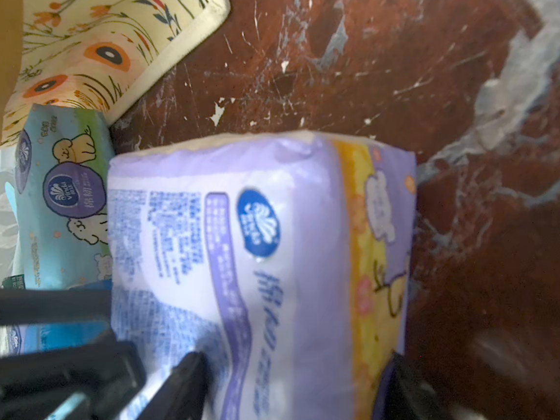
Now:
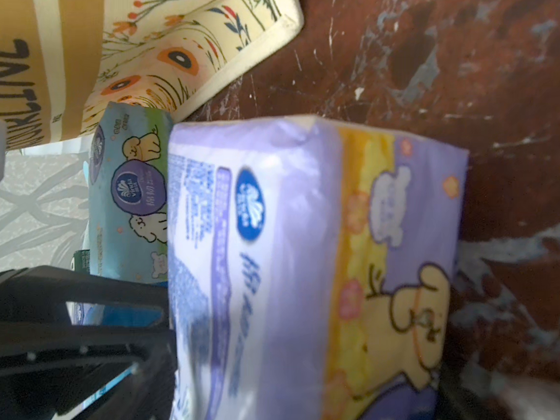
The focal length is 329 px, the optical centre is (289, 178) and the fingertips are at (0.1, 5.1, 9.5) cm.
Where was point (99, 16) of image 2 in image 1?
[17, 6]
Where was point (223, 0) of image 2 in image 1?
out of view
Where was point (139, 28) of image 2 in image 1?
[63, 19]
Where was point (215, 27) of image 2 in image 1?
[144, 18]
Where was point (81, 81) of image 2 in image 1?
out of view
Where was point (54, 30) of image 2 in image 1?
out of view
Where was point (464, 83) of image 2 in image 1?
[368, 44]
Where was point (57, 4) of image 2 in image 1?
out of view
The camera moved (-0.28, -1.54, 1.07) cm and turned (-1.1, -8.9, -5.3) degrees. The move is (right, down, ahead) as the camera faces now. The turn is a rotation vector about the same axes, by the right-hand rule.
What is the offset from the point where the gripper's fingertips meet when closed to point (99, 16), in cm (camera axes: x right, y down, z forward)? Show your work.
Match in image 1: (17, 6)
Lens distortion: small
Corrected for the turn = (17, 6) rotated by (1.1, 8.9, 5.3) degrees = (107, -4)
Disparity in y = -4 - 16 = -20 px
Pixels from centre = -4 - 178 = -182 px
Depth = (focal length × move down - pixels from centre × move ahead) / disparity = (329 × (-1.54) - (-182) × 1.07) / (-20) = (-506.66 - (-194.74)) / (-20) = -311.92 / (-20) = 15.6 cm
Right of the camera ≈ -9.0 cm
Down from the camera ≈ -7.2 cm
From the fingertips = (right, down, depth) - fingertips = (-9.0, -7.2, 15.6) - (0.1, 5.1, 9.5) = (-9.1, -12.3, 6.1) cm
Between the fingers? no
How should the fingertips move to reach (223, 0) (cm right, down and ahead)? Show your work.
Match in image 1: out of view, so can't triangulate
Depth by eye ≈ 18.0 cm
Right of the camera ≈ -3.6 cm
Down from the camera ≈ -9.1 cm
From the fingertips = (right, down, depth) - fingertips = (-3.6, -9.1, 18.0) - (0.1, 5.1, 9.5) = (-3.7, -14.2, 8.5) cm
Between the fingers? no
